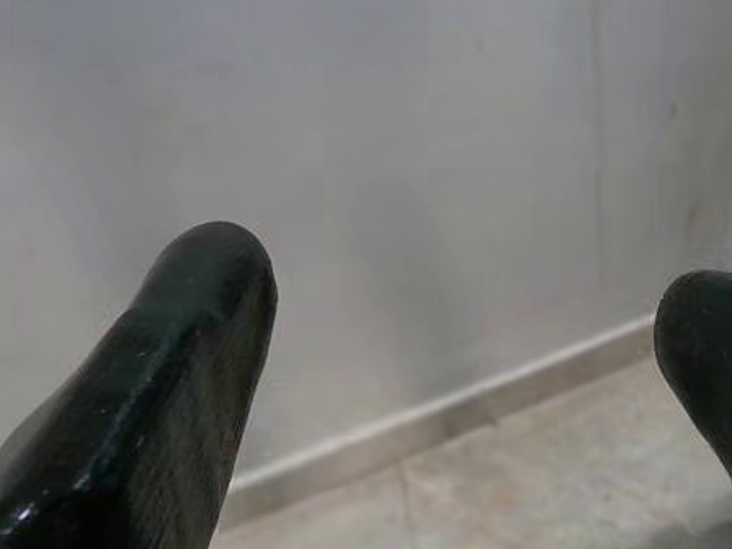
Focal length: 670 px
Please report the distance between the lens and the spot at (x=461, y=0). Answer: Around 781 millimeters.
Measure the spot at (x=188, y=108) to the spot at (x=273, y=97), straight line. Answer: Around 98 millimeters.
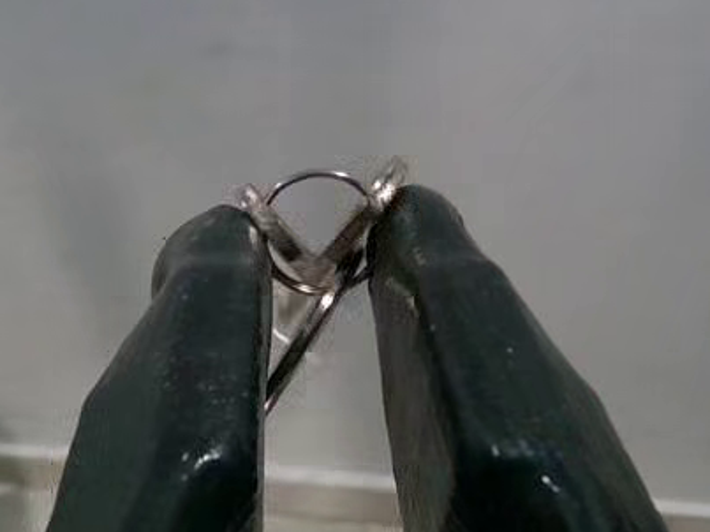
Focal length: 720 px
Please report the distance between the lens and the spot at (x=11, y=175). Answer: Around 731 millimeters.
Measure the spot at (x=432, y=233) to the spot at (x=11, y=175), straight line. Answer: Around 755 millimeters.
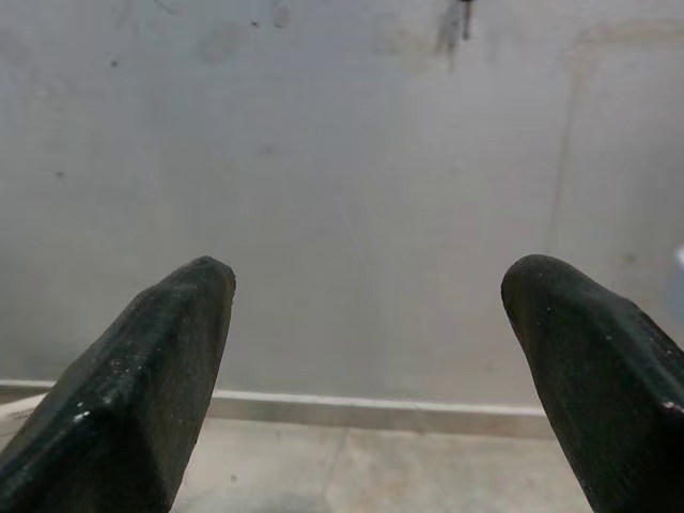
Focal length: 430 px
Please report the distance between the lens and the spot at (x=75, y=129). Answer: Around 801 millimeters.
Measure the spot at (x=43, y=100) to the spot at (x=428, y=182), straight line. Answer: Around 719 millimeters.
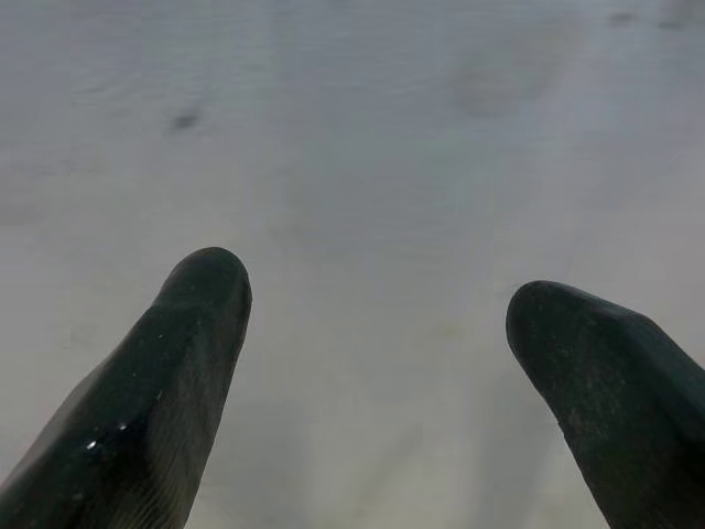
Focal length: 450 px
Please report the distance between the lens and the spot at (x=295, y=85). Answer: Around 216 millimeters.
Measure the spot at (x=628, y=472) to the spot at (x=348, y=269), straight line. Answer: Around 222 millimeters.
